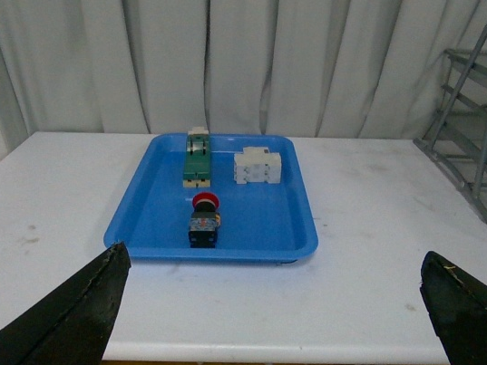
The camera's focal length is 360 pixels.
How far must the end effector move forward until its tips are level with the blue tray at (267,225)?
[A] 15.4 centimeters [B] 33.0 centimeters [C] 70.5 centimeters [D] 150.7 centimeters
B
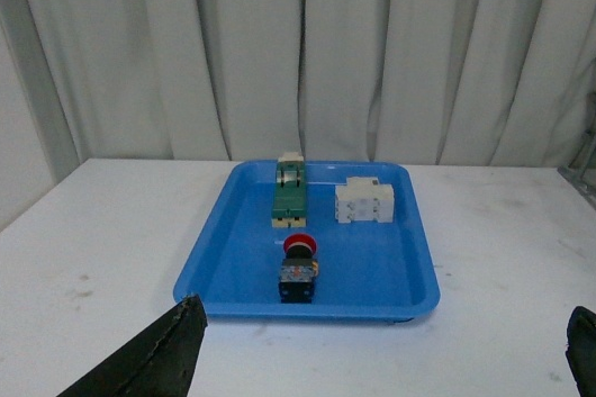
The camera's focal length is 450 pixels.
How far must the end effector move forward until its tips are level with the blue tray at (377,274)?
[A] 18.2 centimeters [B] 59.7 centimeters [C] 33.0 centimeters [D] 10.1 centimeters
C
